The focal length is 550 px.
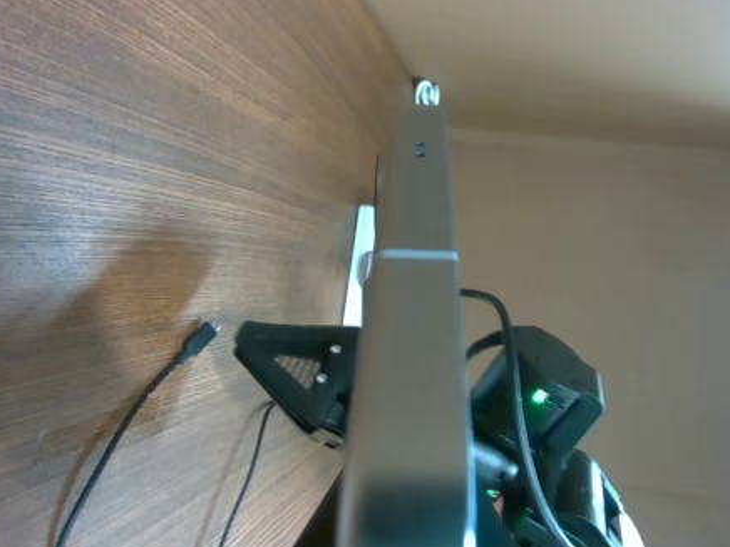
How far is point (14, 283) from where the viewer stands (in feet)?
0.816

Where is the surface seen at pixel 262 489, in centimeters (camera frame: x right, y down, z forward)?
(-9.6, 20.3, 51.6)

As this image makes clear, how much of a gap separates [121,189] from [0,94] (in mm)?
76

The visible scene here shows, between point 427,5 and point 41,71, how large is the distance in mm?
456

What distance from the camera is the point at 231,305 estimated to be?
0.422 m

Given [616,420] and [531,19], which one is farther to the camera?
[616,420]

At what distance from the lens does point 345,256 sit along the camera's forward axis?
65.0cm

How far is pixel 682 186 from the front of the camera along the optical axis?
3.035 feet

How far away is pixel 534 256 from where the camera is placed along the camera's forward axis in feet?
3.272

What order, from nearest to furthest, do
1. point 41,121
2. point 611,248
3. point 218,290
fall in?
point 41,121 → point 218,290 → point 611,248

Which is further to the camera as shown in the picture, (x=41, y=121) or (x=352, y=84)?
(x=352, y=84)

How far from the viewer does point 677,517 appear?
93.8 centimetres

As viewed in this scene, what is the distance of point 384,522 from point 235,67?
374 millimetres

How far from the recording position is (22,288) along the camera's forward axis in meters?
0.254

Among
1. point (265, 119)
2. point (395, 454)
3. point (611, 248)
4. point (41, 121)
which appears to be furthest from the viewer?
point (611, 248)

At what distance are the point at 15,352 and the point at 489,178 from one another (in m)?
0.886

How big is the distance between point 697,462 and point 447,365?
1087 millimetres

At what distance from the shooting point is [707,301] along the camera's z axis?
916 mm

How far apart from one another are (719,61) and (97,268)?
0.685m

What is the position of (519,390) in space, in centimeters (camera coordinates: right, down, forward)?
(9.2, 6.9, 31.3)

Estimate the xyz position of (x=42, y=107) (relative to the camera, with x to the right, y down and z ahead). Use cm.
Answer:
(-14.1, -7.3, 25.1)

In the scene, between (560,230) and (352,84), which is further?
(560,230)

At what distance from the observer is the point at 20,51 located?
239 mm
